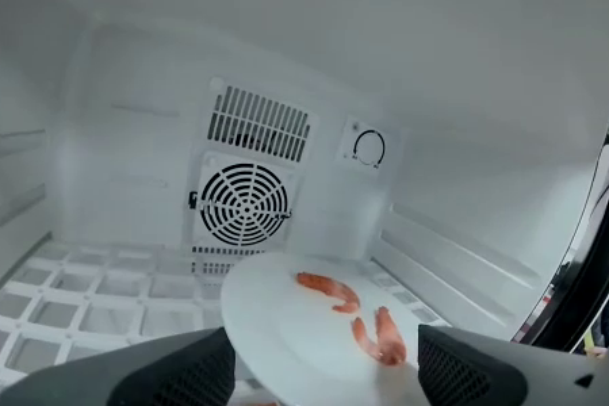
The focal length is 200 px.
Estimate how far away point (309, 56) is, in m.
0.13
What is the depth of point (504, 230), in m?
0.15
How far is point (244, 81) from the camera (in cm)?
14.2
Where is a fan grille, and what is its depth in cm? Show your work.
Position in the image: (242, 202)
Edge pixels: (200, 204), (288, 204)
Apparent size = 288 − 200 = 88 px
Real size ≈ 8.0 cm
Distance from the camera = focal length × real size / apparent size = 200 × 8.0 / 88 = 18.2 cm
